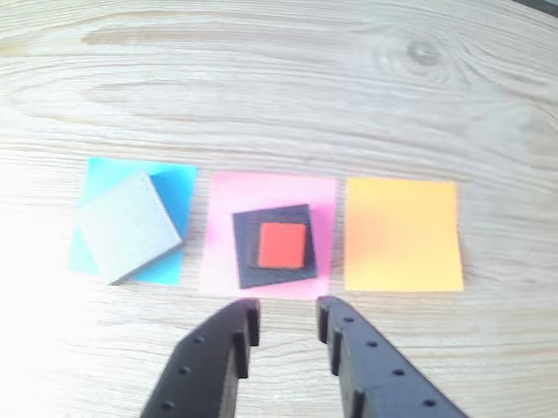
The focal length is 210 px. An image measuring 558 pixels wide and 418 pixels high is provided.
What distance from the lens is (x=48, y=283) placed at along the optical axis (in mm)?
283

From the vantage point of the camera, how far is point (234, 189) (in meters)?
0.301

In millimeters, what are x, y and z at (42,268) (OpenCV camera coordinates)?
(-310, 80, 284)

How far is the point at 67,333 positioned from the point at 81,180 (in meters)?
0.204

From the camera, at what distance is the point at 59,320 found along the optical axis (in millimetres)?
278

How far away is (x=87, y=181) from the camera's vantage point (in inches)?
11.73

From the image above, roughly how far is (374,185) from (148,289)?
1.109 ft

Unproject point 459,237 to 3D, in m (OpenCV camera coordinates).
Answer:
(0.257, 0.039, 0.294)

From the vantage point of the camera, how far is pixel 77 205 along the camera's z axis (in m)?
0.294

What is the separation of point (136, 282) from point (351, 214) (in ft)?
0.996

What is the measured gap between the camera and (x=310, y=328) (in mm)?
273

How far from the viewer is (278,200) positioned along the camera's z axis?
0.297 metres

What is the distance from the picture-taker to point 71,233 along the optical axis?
29.1 centimetres

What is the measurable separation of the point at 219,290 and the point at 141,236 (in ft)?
0.398
